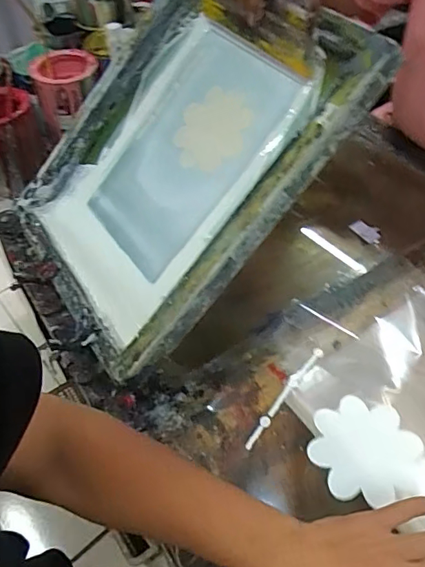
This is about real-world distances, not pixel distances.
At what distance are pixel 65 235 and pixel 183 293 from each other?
285 millimetres

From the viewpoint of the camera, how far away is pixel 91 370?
59.2cm

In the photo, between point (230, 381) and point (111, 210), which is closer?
point (230, 381)

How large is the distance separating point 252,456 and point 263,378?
0.10 metres

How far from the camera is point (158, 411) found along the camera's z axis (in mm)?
570

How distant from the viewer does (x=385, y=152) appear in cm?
85.8

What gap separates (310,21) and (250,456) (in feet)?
1.51

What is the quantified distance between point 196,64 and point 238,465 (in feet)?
1.65

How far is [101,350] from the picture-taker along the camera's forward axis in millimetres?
567

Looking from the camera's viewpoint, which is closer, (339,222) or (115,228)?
(115,228)

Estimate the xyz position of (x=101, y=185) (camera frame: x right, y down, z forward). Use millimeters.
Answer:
(-157, -139, 675)

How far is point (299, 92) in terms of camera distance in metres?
0.53

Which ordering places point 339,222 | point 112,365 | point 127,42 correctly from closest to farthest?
point 112,365, point 127,42, point 339,222

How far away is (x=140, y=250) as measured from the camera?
0.62 metres

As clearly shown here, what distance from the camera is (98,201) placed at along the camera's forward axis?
0.68m

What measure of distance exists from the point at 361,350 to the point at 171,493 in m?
0.31

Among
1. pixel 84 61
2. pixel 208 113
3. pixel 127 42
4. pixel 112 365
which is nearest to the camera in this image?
pixel 112 365

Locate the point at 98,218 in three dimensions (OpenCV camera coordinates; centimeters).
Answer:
(-16.4, -9.4, 68.4)

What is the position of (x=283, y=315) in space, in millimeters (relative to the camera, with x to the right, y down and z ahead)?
(93, 42, 628)

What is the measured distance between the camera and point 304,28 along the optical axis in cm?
47.6

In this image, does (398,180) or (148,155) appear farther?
(398,180)

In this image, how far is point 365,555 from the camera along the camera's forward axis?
385 millimetres

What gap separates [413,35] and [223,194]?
55.5 centimetres
